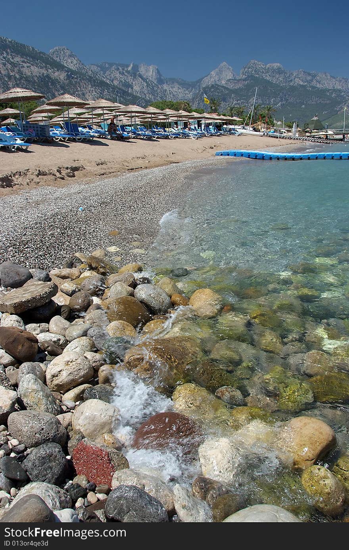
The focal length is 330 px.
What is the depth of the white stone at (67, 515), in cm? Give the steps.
Opposite edges: (54, 515), (78, 515)
Real size ≈ 17.9 cm
Size in pixels = 78 − 54 = 24 px
Depth = focal length × real size ÷ size in pixels = 330 × 17.9 ÷ 24 = 246.1 cm
